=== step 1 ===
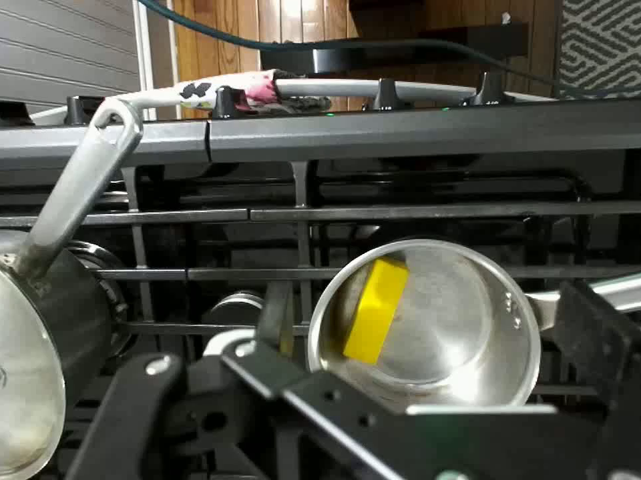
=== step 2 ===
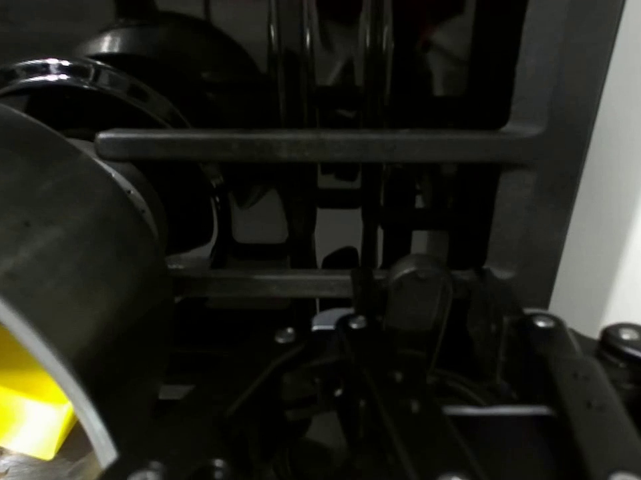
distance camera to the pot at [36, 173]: 121 mm.
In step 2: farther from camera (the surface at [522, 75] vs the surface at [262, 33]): The surface at [262, 33].
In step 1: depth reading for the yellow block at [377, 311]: 377 mm.
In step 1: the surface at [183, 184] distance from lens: 458 mm.
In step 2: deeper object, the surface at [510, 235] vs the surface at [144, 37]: The surface at [144, 37].
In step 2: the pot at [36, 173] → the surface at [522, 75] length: 134 mm.
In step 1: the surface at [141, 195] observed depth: 438 mm.
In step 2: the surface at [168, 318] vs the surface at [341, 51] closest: The surface at [168, 318].
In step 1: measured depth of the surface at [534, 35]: 1222 mm.
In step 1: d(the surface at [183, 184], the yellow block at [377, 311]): 217 mm.
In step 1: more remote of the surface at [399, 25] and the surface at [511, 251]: The surface at [399, 25].
